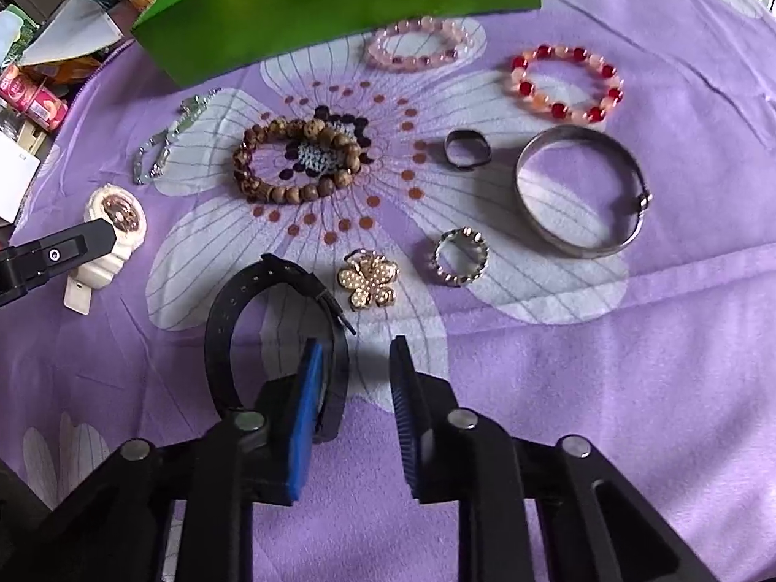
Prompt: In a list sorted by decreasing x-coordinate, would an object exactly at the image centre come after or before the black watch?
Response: before

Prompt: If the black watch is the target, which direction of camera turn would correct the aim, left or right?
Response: left

